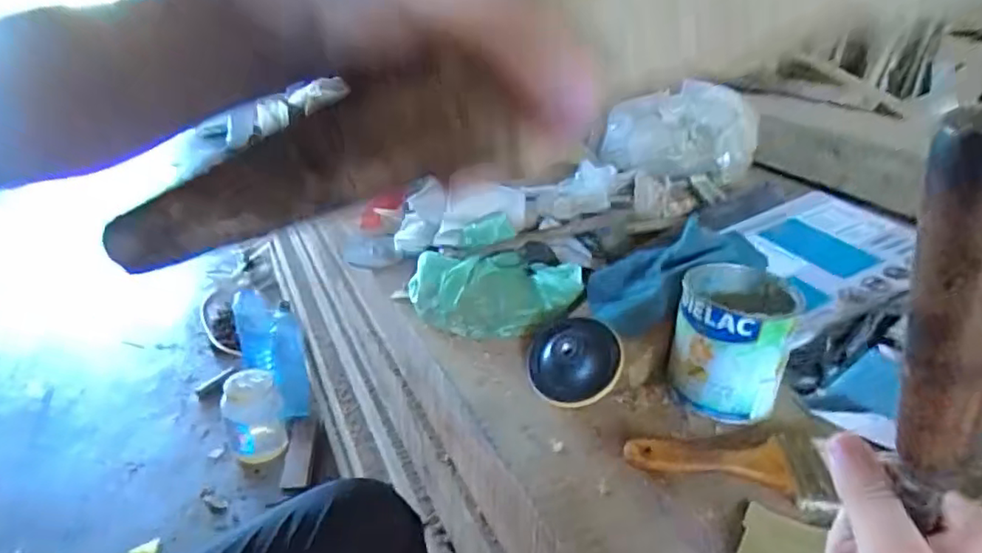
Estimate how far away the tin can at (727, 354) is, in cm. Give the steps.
Edge pixels: (749, 266), (708, 417)
Actual size ≈ 14.4 cm
Size in the image = √((749 - 708)² + (417 - 266)²) = 156 px
Focal length ≈ 590 px
Depth = focal length · actual size / size in the image = 590 · 14.4 / 156 = 54.5 cm
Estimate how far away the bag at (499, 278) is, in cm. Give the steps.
Edge pixels: (406, 284), (584, 284)
Actual size ≈ 21.0 cm
Size in the image = 584 - 406 = 178 px
Depth = focal length · actual size / size in the image = 590 · 21.0 / 178 = 69.6 cm
